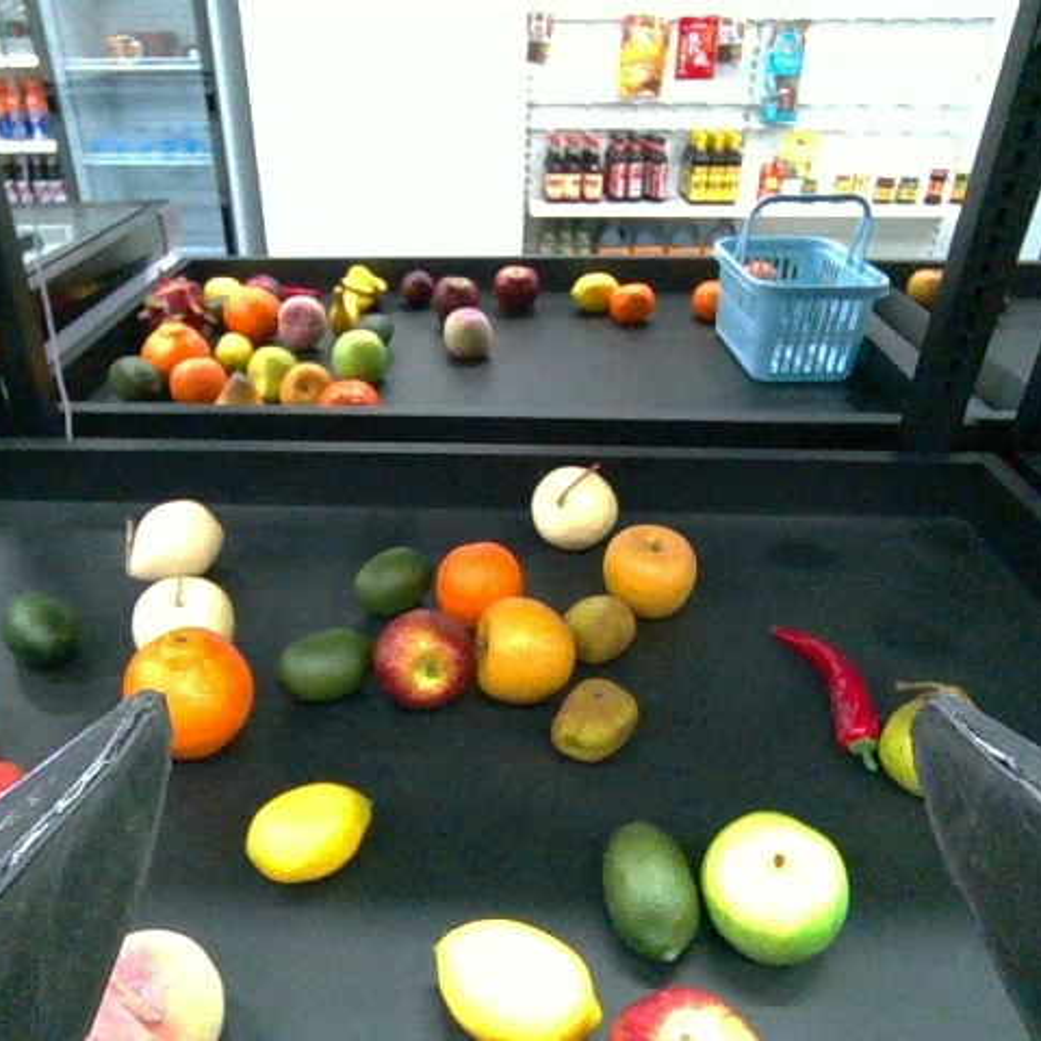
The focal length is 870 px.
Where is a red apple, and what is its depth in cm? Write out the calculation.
Position in the image: (423, 660)
Edge pixels: (374, 659), (473, 659)
Size in pixels = 473 − 374 = 99 px
Real size ≈ 7.9 cm
Depth = focal length × real size ÷ size in pixels = 870 × 7.9 ÷ 99 = 69.4 cm
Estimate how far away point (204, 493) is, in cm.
99.2
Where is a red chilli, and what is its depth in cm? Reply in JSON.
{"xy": [833, 686], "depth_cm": 69.6}
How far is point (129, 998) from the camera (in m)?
0.440
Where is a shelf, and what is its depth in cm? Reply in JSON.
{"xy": [768, 567], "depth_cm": 87.7}
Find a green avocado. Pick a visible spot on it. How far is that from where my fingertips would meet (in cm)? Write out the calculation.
Where the fingertips would meet: at (532, 725), depth ≈ 10.0 cm
Green avocado: at (322, 664), depth ≈ 69.0 cm
Ahead = object depth − fingertip depth = 69.0 − 10.0 = 59.0 cm
Right of the fingertips ≈ -12.2 cm
Down from the fingertips ≈ 8.4 cm
Distance = √(ahead² + right² + down²) = √(59.0² + (-12.2)² + 8.4²) = 60.8 cm
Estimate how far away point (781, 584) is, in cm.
85.1
